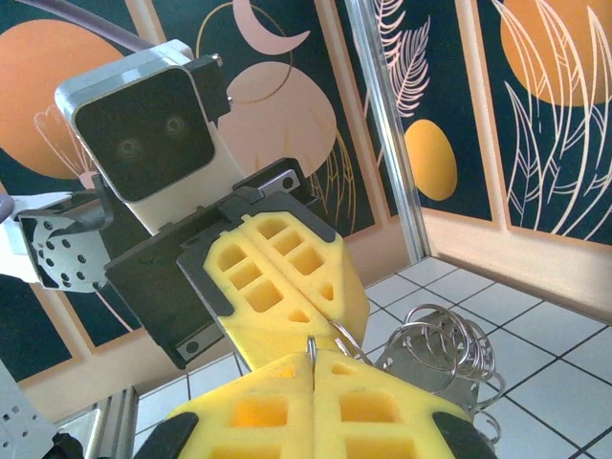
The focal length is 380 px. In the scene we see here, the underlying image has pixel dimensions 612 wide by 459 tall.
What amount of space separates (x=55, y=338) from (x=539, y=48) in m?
0.938

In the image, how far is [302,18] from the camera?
30.10 inches

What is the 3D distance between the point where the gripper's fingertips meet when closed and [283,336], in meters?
0.022

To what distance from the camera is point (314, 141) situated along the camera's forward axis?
2.708ft

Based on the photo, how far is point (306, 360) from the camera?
84mm

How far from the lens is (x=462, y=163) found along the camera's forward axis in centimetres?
71.9

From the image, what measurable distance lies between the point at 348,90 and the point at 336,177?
191mm

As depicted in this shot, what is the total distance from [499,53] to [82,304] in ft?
2.764

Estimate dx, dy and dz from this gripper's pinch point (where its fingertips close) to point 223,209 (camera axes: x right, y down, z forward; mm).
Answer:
(-36, -44, 64)

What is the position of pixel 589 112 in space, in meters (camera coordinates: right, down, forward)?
(0.361, -0.154, 0.476)

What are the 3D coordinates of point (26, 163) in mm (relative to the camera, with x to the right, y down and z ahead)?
(-484, -120, 648)

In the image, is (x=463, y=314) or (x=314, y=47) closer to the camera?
(x=463, y=314)

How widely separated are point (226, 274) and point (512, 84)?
1.946 feet

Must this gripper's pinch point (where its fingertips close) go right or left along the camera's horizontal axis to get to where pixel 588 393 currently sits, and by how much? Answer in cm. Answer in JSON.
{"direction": "right", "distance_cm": 33.7}

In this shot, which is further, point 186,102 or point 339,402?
point 186,102

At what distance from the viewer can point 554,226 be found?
586 millimetres

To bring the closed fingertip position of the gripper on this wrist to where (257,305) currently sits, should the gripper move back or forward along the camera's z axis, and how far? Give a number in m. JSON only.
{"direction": "forward", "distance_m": 0.030}

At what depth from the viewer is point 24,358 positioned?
27.79 inches

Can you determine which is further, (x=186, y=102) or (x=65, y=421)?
(x=65, y=421)

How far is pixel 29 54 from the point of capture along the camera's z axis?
24.37 inches

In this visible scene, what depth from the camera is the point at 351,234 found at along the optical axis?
89.9cm

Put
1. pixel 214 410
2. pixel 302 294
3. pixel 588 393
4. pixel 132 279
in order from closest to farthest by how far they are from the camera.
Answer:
pixel 214 410 → pixel 302 294 → pixel 132 279 → pixel 588 393

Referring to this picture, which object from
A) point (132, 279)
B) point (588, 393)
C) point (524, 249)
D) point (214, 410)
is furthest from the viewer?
point (524, 249)

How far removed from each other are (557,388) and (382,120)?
0.606m

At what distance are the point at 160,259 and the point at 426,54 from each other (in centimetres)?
69.9

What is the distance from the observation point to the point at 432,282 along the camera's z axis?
0.790 meters

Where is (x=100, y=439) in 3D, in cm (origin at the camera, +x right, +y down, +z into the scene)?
(-35.7, 35.9, 65.2)
